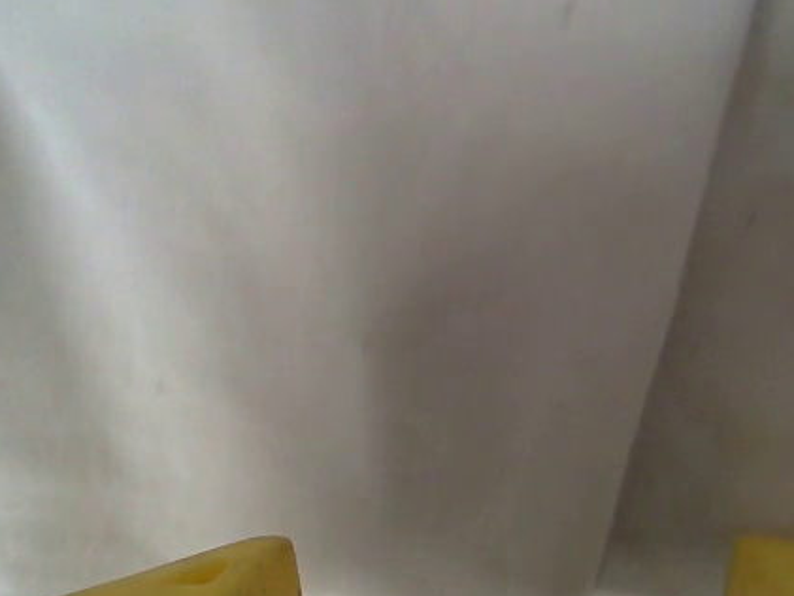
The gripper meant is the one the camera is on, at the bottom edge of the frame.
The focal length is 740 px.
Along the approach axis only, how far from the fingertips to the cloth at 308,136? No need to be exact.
0.03 meters.
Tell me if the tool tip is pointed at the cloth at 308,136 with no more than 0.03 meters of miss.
No.
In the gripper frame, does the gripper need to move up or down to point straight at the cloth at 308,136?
Up.
